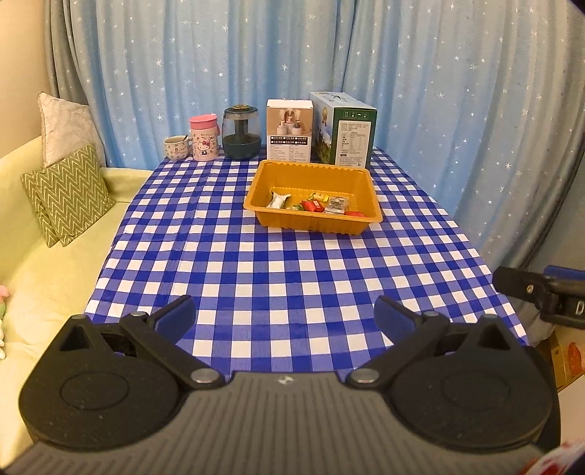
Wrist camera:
Operator: Suppose the picture is rotated 270 degrees counterclockwise. Is the pink-lidded cartoon cup at 204,126 then in the bottom or top half?
Robot: Top.
Operator: A vertical line starts at the photo's centre and slides sideways. To cross the pink-lidded cartoon cup at 204,126 before reaching a side edge, which way should it slide, right or left?
Robot: Left.
Operator: If a gripper can open just wide enough to grasp the yellow plastic tray at 299,180, can it open wide enough to grasp the small cup at 177,147?
Robot: Yes.
Operator: Between saying the small cup at 177,147 is on the photo's right and saying it is on the photo's left, which is the mistake, the first or the second?
Robot: The first.
